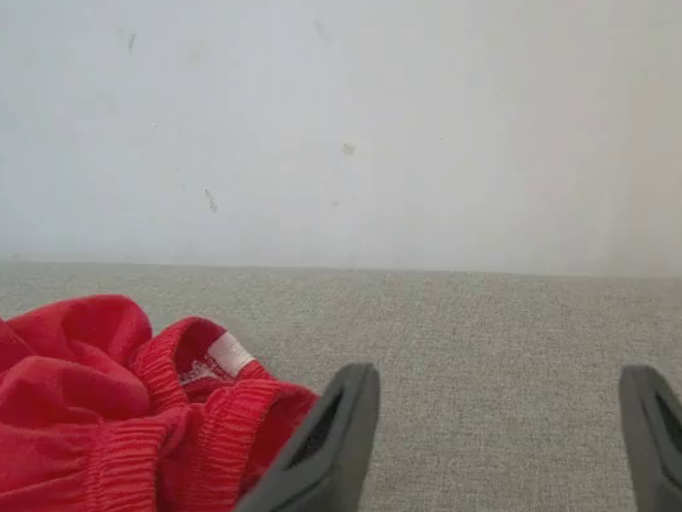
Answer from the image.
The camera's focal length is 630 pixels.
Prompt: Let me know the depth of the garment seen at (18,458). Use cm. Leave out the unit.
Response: 19.7

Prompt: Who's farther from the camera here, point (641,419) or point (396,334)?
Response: point (396,334)

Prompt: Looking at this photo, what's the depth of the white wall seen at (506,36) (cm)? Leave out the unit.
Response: 44.5

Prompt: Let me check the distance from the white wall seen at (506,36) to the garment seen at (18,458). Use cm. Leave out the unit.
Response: 38.5

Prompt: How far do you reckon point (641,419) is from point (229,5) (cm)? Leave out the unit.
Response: 47.0

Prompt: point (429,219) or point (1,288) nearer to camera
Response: point (1,288)

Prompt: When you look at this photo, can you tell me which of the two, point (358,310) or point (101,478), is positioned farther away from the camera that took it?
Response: point (358,310)

